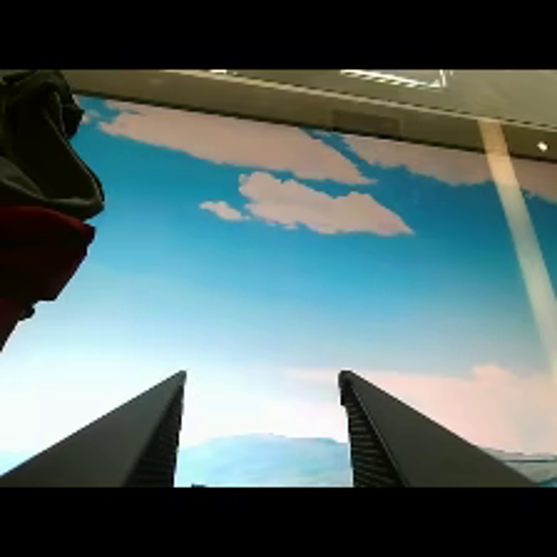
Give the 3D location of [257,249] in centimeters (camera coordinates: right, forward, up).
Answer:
(-0.3, 70.5, 4.6)

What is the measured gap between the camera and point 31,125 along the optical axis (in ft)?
2.374

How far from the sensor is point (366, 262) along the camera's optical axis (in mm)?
717

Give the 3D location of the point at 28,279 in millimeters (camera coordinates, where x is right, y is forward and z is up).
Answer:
(-215, 555, 8)

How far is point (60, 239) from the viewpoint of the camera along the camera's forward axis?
1.849 ft

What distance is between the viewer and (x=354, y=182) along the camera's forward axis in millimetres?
790

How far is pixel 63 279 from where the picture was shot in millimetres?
577

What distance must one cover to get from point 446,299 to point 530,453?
19.4cm

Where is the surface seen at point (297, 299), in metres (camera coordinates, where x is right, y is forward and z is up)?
(0.042, 0.681, -0.012)

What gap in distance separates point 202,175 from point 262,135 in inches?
4.45

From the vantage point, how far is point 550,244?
803 millimetres

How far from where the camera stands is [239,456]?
0.581 meters

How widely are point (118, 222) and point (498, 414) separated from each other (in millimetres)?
477

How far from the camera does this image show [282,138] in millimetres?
801

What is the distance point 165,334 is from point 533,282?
474mm

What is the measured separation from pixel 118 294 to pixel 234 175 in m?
0.226

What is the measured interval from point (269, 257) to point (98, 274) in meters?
0.196

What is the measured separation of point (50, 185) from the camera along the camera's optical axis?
69.2 centimetres
